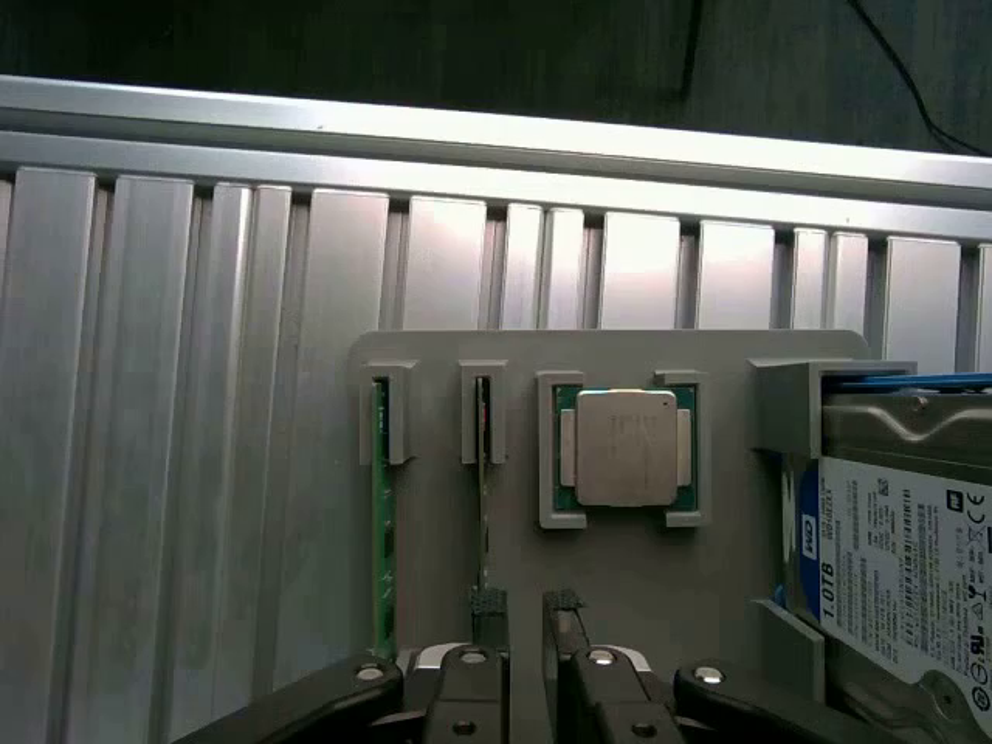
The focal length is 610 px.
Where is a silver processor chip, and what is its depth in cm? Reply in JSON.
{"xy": [625, 427], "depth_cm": 22.5}
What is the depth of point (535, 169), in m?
0.255
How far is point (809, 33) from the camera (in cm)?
113.7
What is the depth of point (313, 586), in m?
0.240
